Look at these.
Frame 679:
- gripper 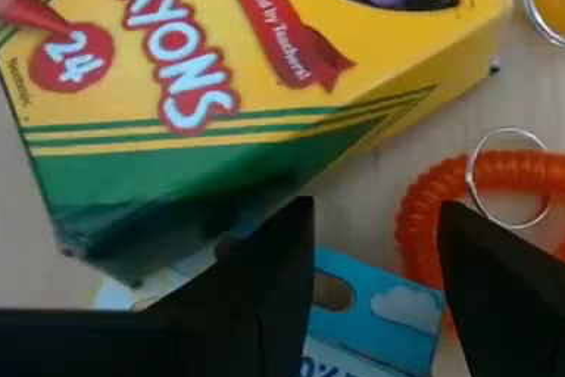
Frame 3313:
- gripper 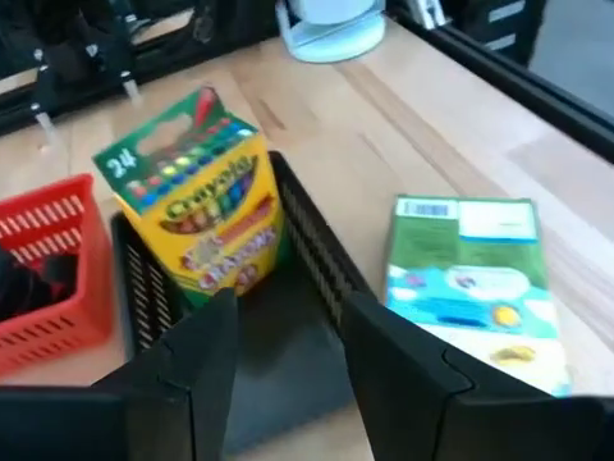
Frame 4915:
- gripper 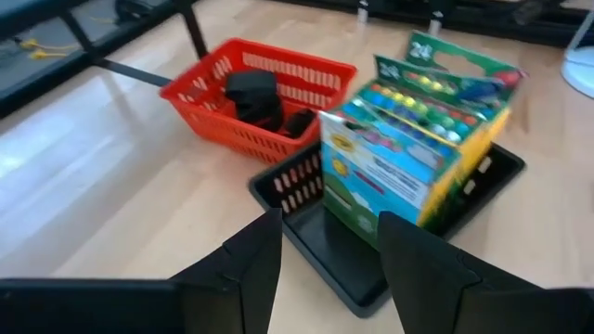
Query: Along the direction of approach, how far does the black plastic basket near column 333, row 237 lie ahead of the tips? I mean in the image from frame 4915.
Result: 106 mm
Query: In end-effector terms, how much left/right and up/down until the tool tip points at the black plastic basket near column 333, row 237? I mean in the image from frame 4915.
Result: right by 16 mm and down by 74 mm
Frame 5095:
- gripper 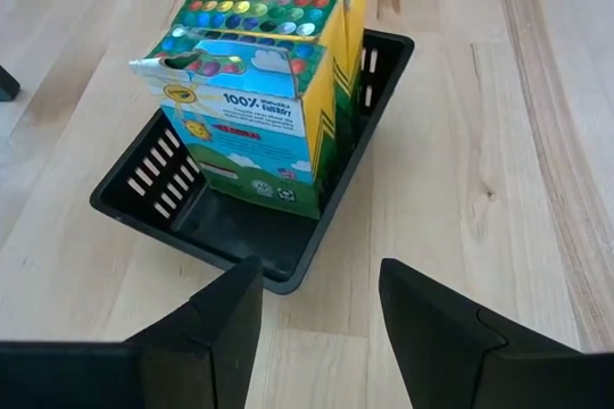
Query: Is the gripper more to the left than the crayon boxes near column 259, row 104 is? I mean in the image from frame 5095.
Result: nope
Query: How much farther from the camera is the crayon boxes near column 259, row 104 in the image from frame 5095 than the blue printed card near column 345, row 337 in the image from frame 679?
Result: 39 mm
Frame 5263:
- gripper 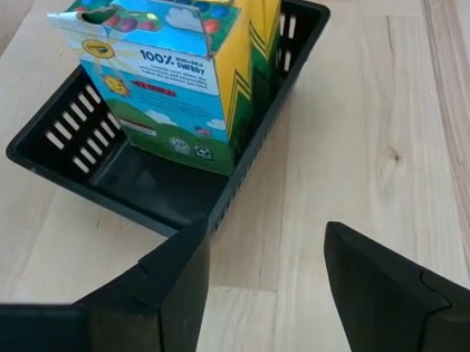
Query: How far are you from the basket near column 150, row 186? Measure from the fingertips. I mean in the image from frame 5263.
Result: 128 mm
